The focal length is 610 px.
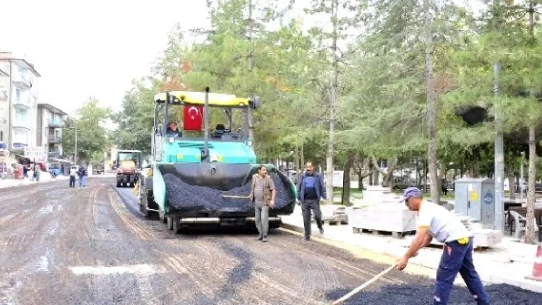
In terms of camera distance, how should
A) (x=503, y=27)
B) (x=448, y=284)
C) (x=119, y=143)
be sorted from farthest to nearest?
(x=119, y=143)
(x=503, y=27)
(x=448, y=284)

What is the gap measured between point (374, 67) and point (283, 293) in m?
9.48

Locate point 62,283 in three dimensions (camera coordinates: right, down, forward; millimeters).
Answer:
(-2622, 1655, 7795)

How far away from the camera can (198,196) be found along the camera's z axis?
43.3 ft

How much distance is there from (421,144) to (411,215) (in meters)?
3.72

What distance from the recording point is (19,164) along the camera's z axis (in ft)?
234

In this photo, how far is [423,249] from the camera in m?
10.8

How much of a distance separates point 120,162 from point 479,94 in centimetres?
3790

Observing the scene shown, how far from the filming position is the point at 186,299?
6935mm

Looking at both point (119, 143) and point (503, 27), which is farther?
point (119, 143)

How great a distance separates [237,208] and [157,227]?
2.72m

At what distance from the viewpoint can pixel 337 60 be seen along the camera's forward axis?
19251mm

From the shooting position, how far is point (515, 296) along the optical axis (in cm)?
715

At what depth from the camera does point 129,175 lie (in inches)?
1728

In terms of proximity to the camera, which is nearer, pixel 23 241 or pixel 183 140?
pixel 23 241

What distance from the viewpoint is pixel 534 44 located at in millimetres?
10596

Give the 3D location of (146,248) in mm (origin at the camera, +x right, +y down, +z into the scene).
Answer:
(-2233, 1730, 11107)

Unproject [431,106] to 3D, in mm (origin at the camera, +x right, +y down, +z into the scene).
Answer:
(3784, -1091, 14394)

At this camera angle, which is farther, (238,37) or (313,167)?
(238,37)

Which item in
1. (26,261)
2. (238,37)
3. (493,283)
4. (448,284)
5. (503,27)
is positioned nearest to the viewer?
(448,284)

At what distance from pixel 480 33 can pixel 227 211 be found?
248 inches

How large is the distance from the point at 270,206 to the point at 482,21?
5557mm

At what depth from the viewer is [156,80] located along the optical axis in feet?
133
